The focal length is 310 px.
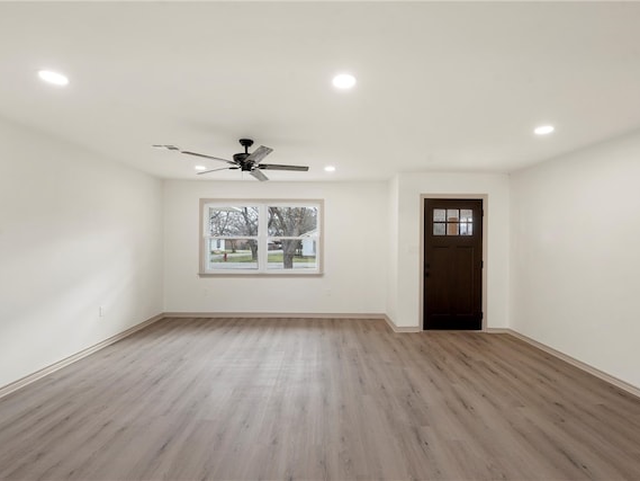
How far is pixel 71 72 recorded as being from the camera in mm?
2062

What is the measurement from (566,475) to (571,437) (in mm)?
497

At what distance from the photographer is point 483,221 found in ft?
16.5

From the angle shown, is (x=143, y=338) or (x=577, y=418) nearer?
(x=577, y=418)

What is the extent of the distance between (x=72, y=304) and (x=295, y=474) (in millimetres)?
3334

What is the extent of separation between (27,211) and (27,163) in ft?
1.53

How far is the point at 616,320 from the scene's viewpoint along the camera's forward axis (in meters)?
3.14

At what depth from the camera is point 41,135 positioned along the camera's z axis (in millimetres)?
3271

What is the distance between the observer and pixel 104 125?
3.04m

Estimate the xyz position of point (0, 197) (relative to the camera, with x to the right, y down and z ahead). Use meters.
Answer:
(-2.87, -0.39, 2.85)

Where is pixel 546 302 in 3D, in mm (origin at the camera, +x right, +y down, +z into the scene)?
(3009, 821, 4170)

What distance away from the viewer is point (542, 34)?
1.64m

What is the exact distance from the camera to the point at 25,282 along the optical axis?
308 centimetres

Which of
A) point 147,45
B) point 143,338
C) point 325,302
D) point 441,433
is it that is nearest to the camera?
point 147,45

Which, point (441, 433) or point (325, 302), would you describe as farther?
point (325, 302)

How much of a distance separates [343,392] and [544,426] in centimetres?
158

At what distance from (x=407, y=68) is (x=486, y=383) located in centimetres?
295

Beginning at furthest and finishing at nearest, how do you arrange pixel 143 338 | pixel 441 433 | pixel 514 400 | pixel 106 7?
pixel 143 338
pixel 514 400
pixel 441 433
pixel 106 7

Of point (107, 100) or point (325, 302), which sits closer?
point (107, 100)

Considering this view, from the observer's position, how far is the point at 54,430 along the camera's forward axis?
7.61 feet

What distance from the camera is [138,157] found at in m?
4.20

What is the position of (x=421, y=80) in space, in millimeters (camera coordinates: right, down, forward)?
(685, -1078, 2121)

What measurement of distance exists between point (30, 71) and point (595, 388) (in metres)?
5.30
